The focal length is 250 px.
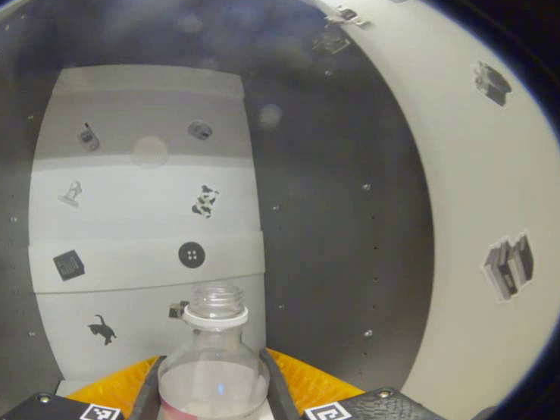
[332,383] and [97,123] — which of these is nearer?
[332,383]

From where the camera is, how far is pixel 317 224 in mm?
303

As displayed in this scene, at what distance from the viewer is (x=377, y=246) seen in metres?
0.229

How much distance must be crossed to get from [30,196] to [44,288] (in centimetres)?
15.5

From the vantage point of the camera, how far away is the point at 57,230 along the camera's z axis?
0.221 metres

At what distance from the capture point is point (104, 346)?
223mm

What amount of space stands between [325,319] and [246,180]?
0.285 m

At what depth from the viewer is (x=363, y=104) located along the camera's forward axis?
229 mm

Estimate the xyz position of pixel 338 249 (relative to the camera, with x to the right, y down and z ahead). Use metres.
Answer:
(0.070, 0.050, 0.274)

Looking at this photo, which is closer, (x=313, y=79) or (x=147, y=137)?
(x=313, y=79)

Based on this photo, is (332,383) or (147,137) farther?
(147,137)

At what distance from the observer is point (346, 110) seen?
25.0cm

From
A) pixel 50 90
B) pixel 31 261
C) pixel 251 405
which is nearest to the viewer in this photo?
pixel 251 405

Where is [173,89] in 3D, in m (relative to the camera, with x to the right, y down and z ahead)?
(-0.181, -0.270, 0.379)

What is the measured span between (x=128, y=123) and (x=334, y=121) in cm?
31.3

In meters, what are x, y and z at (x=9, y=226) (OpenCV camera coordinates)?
(-0.300, 0.010, 0.142)

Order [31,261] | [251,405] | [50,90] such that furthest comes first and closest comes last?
[50,90] > [31,261] > [251,405]

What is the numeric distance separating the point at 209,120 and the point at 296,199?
235 mm

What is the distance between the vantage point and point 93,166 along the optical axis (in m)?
0.272

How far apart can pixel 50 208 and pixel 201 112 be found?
0.321 meters

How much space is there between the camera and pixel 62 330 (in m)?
0.190

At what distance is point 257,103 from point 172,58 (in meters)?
0.202

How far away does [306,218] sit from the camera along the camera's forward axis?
321 millimetres
